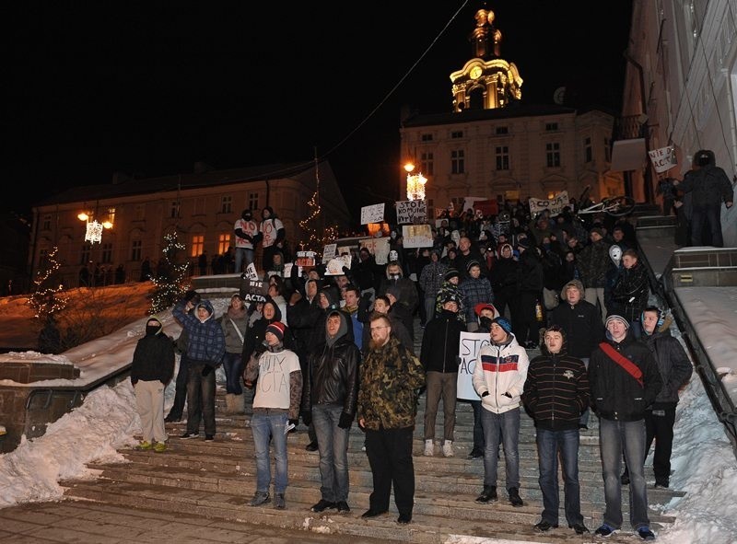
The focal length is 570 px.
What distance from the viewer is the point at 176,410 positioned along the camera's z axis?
936 centimetres

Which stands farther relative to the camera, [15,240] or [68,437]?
[15,240]

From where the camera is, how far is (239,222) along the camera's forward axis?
14.8 meters

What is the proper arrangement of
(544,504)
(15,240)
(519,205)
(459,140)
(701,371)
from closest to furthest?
1. (544,504)
2. (701,371)
3. (519,205)
4. (459,140)
5. (15,240)

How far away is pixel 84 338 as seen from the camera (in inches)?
719

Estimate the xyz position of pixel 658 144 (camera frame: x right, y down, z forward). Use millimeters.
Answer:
(11830, -5191, 23297)

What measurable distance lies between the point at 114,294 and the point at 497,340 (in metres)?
25.0

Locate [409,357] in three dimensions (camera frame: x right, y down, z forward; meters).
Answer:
(0.45, 0.93, 6.23)

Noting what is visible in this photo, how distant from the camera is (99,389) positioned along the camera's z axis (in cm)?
952

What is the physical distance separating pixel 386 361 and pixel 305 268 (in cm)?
841

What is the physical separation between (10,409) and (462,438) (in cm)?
665

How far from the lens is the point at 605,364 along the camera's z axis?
568cm

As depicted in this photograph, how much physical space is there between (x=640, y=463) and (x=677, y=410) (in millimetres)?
2204

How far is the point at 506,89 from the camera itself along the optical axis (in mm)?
54562

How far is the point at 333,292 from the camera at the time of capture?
31.7 feet

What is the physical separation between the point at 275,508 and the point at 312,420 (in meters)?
1.03

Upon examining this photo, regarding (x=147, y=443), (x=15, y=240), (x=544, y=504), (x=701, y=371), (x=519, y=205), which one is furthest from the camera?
(x=15, y=240)

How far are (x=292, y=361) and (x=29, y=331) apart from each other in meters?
22.5

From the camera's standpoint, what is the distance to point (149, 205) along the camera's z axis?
48.8 meters

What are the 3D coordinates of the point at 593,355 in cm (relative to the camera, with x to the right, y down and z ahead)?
(230, 86, 582)

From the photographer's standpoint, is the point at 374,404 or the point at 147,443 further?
the point at 147,443

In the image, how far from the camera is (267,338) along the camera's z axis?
6816mm

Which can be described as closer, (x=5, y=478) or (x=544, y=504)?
(x=544, y=504)
